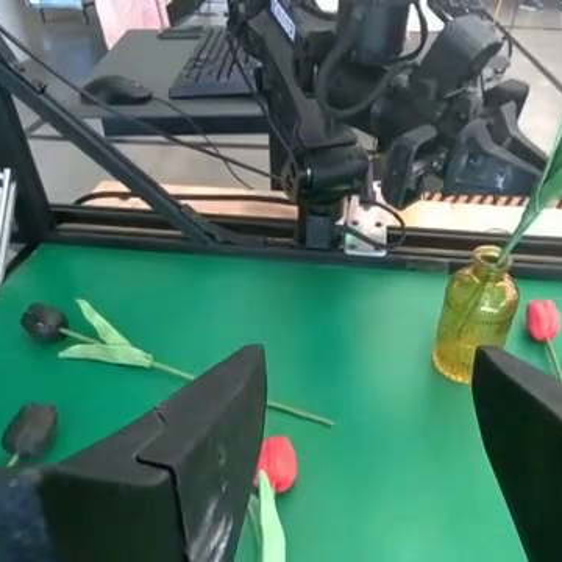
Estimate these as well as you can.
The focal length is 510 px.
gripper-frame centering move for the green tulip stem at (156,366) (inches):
left: 7, down: 7
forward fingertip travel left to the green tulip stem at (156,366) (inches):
13
